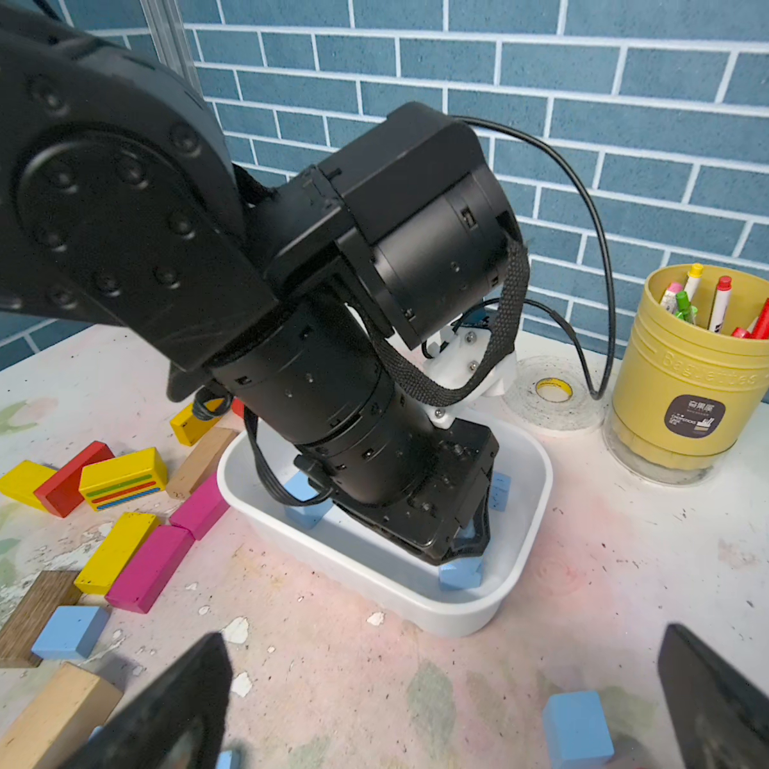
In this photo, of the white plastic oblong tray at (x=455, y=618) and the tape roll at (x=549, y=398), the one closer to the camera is the white plastic oblong tray.
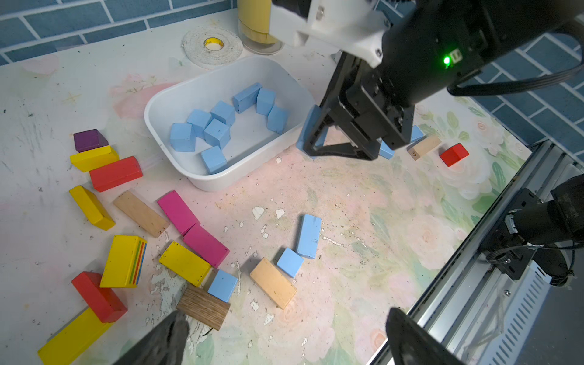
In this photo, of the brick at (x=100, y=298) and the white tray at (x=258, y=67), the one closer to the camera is the brick.
